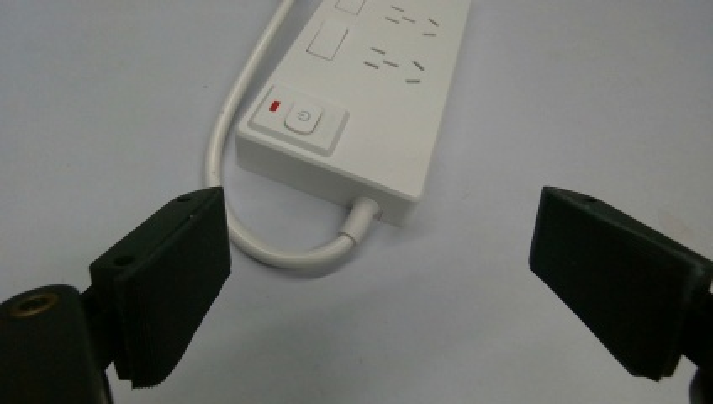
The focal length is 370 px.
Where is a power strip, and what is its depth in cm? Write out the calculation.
Position in the image: (340, 123)
Opposite edges: (274, 71), (440, 114)
Span in pixels = sqrt((440 - 274)^2 + (114 - 71)^2) = 171 px
Actual span ≈ 8.4 cm
Depth = focal length * actual span / span in pixels = 370 * 8.4 / 171 = 18.2 cm
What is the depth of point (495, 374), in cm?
15.1
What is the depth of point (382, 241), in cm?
17.0
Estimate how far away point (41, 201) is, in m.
0.150
